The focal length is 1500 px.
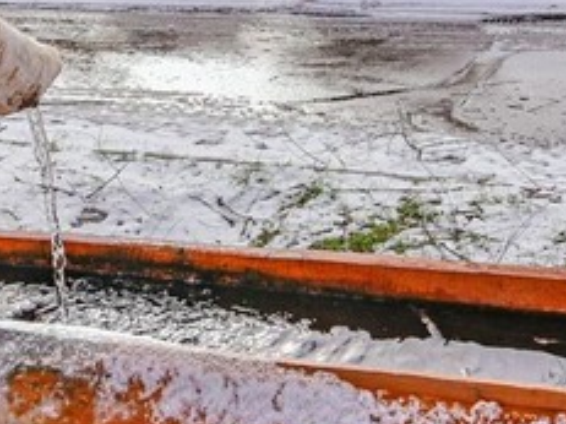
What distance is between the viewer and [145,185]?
291 inches

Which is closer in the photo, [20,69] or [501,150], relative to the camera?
[20,69]

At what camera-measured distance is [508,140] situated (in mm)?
8518

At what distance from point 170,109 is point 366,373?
7.35 m

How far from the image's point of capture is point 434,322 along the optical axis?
386 centimetres

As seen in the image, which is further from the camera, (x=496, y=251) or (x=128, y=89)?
(x=128, y=89)

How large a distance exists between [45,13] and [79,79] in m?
5.54

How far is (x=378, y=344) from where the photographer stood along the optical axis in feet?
12.5

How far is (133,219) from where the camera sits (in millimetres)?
6905

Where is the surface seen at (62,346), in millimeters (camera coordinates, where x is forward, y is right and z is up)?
(2854, -409, -249)

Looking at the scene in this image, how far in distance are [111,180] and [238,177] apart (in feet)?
2.05

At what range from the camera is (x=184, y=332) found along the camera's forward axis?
4084 millimetres

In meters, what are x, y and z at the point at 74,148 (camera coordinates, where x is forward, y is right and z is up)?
(8.24, -1.13, 0.35)

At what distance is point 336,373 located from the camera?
262 centimetres

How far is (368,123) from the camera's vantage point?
9.18 metres

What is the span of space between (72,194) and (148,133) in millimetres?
1551

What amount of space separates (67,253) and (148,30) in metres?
10.4

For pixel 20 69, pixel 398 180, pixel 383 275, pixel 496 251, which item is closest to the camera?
pixel 20 69

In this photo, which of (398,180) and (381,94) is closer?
(398,180)

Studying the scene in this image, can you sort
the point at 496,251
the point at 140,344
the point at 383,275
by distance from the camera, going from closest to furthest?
the point at 140,344, the point at 383,275, the point at 496,251

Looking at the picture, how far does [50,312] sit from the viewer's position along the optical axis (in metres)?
4.39

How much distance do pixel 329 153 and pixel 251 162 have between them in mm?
539

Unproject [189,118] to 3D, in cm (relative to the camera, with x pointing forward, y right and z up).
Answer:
(939, -58, 58)
